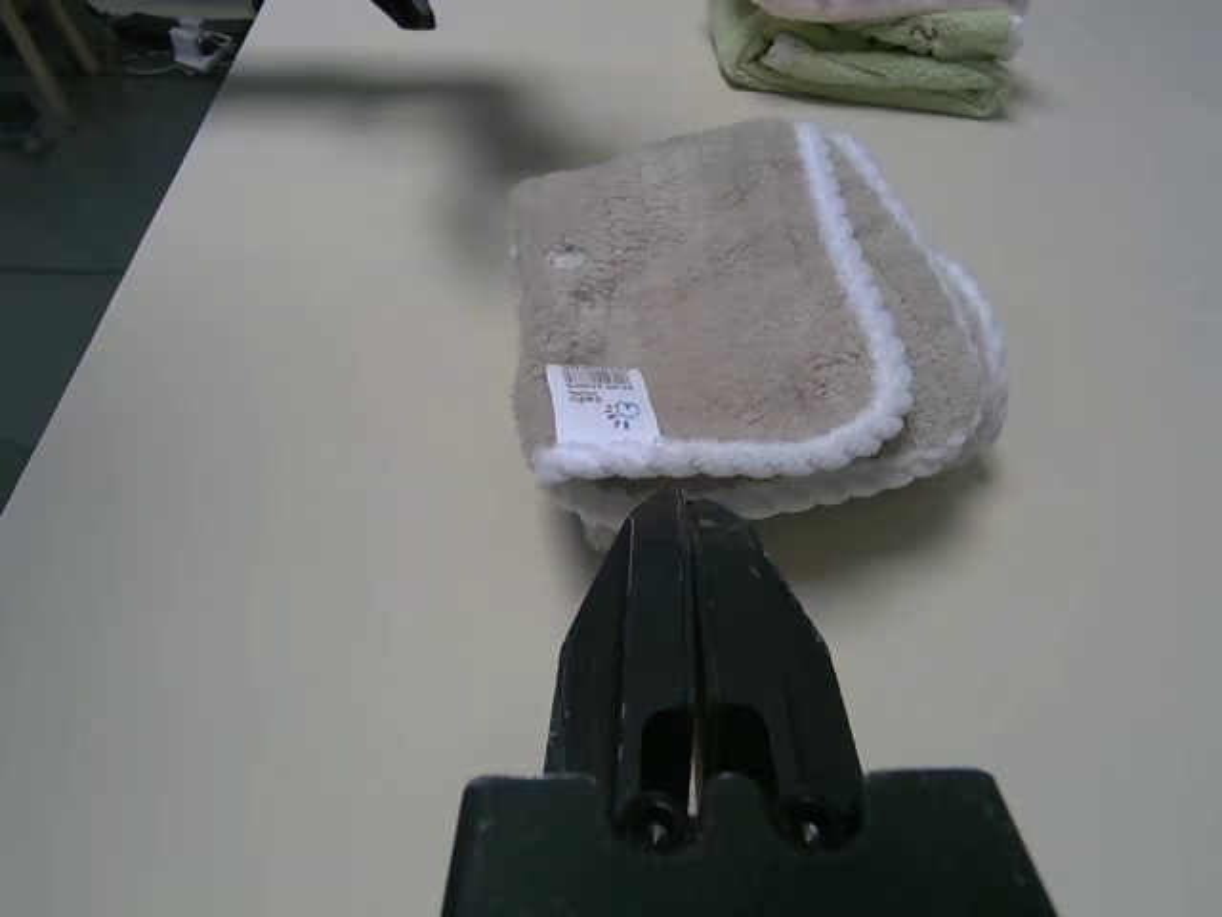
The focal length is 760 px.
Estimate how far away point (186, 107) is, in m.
1.798
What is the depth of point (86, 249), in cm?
140.9
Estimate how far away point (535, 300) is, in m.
0.227
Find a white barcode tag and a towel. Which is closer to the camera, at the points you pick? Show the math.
White barcode tag: pixel (600, 402), depth ≈ 18.1 cm
Towel: pixel (927, 62), depth ≈ 41.9 cm
Compare the depths: 18.1 < 41.9
Answer: white barcode tag
